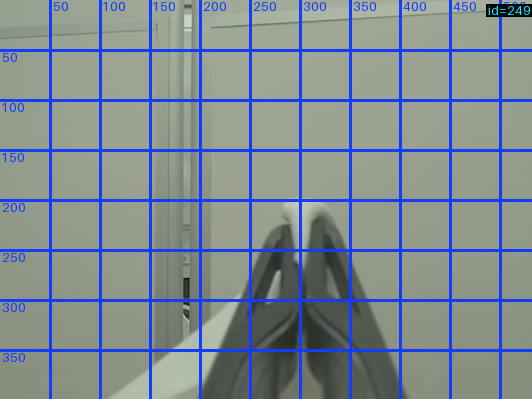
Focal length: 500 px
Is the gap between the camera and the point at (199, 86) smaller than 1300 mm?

Yes

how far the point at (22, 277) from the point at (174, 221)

218 mm

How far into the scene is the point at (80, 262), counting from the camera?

696 mm

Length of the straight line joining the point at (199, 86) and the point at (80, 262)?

286 mm

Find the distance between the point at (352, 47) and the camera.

653 mm

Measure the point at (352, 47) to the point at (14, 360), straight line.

615 mm

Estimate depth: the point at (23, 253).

703 mm

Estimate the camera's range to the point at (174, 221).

687 mm

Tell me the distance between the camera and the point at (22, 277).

702 mm

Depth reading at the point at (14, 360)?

697 mm

